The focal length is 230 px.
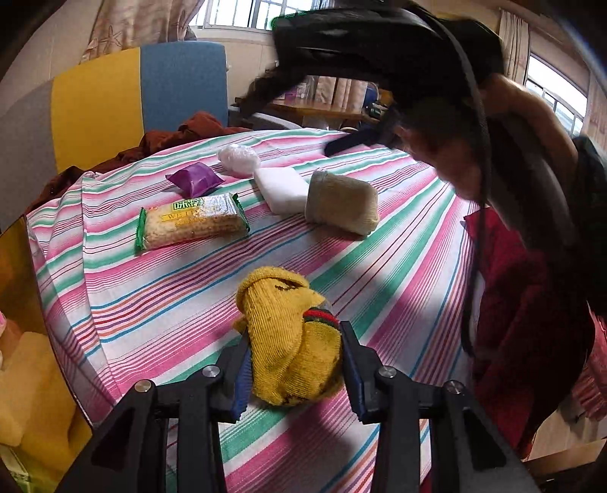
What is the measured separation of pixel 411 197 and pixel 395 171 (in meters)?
0.13

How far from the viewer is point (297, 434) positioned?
0.10 m

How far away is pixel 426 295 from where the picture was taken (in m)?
0.18

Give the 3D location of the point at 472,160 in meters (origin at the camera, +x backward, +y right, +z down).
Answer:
(-0.084, 0.088, -0.053)

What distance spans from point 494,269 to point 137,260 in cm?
31.9

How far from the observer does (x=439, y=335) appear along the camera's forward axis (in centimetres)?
15.6

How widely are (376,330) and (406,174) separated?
0.41m

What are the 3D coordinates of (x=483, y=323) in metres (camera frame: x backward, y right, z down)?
(-0.148, 0.156, 0.050)

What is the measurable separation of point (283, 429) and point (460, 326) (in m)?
0.17

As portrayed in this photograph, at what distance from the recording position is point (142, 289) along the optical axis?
5.74 inches

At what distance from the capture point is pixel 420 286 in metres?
0.19

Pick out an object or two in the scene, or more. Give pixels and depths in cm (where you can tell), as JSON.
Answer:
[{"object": "red-and-green band", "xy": [321, 315]}, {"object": "white rectangular foam block", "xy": [282, 186], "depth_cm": 26.0}, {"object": "beige rolled sock", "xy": [343, 206], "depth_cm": 21.3}, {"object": "rust-brown garment", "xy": [197, 127], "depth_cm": 39.4}, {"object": "crumpled white plastic wad", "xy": [239, 159], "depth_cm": 28.8}, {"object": "purple foil sachet", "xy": [193, 178], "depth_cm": 23.7}]

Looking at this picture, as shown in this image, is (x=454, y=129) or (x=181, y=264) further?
(x=181, y=264)

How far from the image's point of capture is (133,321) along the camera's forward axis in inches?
5.00

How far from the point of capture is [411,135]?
11.0cm

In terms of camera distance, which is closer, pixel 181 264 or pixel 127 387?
pixel 127 387

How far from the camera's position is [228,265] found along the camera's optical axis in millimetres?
179

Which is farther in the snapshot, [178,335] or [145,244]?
[145,244]
